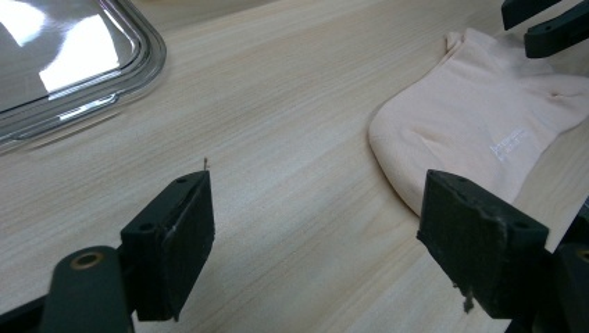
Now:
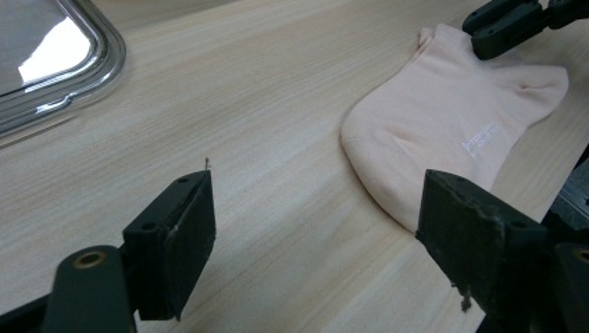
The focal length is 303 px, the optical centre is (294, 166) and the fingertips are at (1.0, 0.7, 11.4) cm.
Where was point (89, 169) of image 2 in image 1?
[135, 162]
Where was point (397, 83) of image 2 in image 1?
[426, 85]
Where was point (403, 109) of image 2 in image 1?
[431, 110]
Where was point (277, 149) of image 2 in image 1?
[309, 145]
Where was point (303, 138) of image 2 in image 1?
[333, 135]
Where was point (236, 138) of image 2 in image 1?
[270, 134]
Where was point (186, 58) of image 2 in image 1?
[222, 58]
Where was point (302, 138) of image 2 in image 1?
[332, 135]
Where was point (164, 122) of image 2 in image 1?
[202, 119]
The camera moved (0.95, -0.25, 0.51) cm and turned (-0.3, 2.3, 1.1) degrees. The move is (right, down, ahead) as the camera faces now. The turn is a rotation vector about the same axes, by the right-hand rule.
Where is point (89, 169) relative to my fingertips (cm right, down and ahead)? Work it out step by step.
Match in image 1: (135, 162)
Lens distortion: small
Corrected for the turn = (135, 162) rotated by (0.3, -2.3, -1.1) degrees = (119, 164)
Disparity in x = 119 - 89 = 30 px
Pixels from centre = 119 - 294 = -175 px
Depth = (focal length · move right - pixels from centre · move ahead) / disparity = (303 · 0.95 - (-175) · 0.51) / 30 = (287.85 - (-89.25)) / 30 = 377.1 / 30 = 12.6 cm
Right of the camera = (x - centre x) · depth / focal length = (89 - 294) · 12.6 / 303 = -8.5 cm
Down from the camera = (y - centre y) · depth / focal length = (169 - 166) · 12.6 / 303 = 0.1 cm
Offset = (right, down, depth) - fingertips = (-8.5, 0.1, 12.6) - (1.0, 0.7, 11.4) = (-9.5, -0.6, 1.2) cm
Between the fingers? no
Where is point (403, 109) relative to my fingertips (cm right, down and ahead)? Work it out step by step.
Match in image 1: (431, 110)
Lens distortion: small
Corrected for the turn = (431, 110) rotated by (0.3, -2.3, -1.1) degrees = (416, 107)
Disparity in x = 416 - 403 = 13 px
Pixels from centre = 416 - 294 = 122 px
Depth = (focal length · move right - pixels from centre · move ahead) / disparity = (303 · 0.95 - 122 · 0.51) / 13 = (287.85 - 62.22) / 13 = 225.63 / 13 = 17.4 cm
Right of the camera = (x - centre x) · depth / focal length = (403 - 294) · 17.4 / 303 = 6.3 cm
Down from the camera = (y - centre y) · depth / focal length = (109 - 166) · 17.4 / 303 = -3.3 cm
Offset = (right, down, depth) - fingertips = (6.3, -3.3, 17.4) - (1.0, 0.7, 11.4) = (5.3, -4.0, 6.0) cm
Between the fingers? no
